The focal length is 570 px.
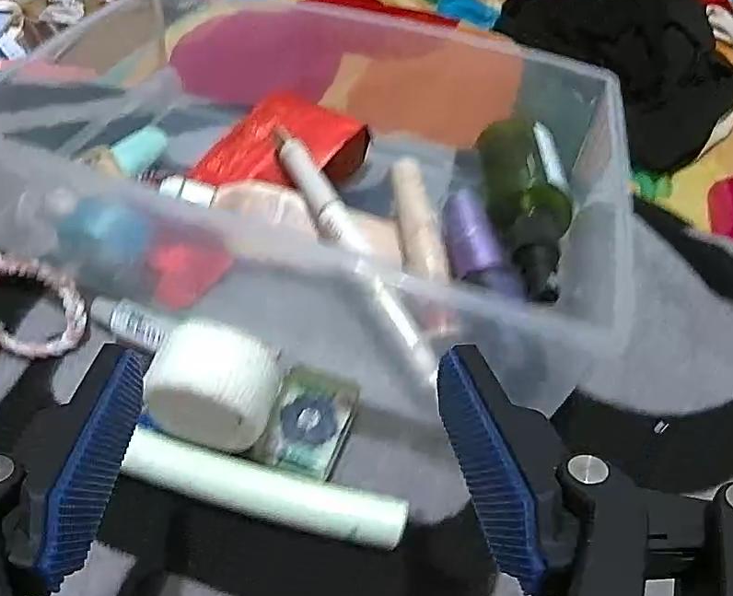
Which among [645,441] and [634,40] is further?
[634,40]

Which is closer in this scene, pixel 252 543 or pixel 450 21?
pixel 252 543

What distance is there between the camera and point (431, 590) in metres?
0.161

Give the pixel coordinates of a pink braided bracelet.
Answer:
(17,300)

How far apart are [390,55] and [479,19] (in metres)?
0.455

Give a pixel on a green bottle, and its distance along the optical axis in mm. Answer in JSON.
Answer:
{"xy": [523, 194], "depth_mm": 229}

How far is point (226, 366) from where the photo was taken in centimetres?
15.8

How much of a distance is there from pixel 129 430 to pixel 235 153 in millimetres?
182

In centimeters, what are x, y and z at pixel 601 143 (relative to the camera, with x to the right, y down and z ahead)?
(9.9, -6.0, 21.6)

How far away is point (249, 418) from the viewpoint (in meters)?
0.159

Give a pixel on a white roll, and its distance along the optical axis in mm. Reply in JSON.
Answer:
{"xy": [215, 388], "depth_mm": 153}

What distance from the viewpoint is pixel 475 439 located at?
0.097 metres

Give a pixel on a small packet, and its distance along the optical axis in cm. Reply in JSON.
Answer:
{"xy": [311, 420], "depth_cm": 18.4}

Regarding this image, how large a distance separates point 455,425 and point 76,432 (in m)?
0.069

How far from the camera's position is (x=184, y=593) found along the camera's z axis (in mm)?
151

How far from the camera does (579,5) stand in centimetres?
58.2

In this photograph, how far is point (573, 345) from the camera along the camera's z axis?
141mm

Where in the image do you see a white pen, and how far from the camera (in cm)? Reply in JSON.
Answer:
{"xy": [320, 194], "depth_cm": 22.8}

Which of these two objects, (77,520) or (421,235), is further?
(421,235)

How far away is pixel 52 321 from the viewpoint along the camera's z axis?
208 mm

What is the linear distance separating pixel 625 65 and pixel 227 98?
1.498 feet

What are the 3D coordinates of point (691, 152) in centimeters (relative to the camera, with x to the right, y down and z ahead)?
(33.5, -13.2, 49.8)

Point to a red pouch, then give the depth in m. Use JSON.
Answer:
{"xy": [259, 137], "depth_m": 0.260}
